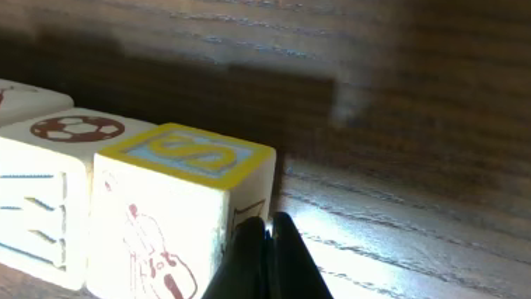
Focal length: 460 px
**from the fingertips, is the cube at pixel (182, 178) under 11 millimetres away**
no

**wrist cam: the soccer-ball block at pixel (39, 150) above or below the jaws' center line, how far**
up: 22 millimetres

**Give me the depth of the soccer-ball block at pixel (39, 150).**
91 millimetres

**Give the lateral move that would center the gripper on the soccer-ball block at pixel (39, 150).**
left: 43 millimetres

